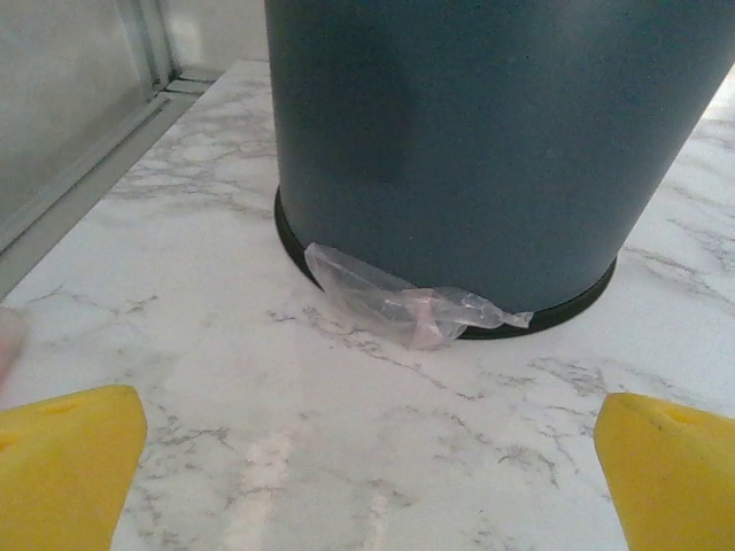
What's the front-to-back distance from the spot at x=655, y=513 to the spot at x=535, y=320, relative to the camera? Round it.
Around 16 cm
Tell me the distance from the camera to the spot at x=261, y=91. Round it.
Around 43 cm
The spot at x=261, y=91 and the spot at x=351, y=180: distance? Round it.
Around 29 cm
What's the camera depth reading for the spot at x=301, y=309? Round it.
Around 25 cm
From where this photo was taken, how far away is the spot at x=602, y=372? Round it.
Around 23 cm
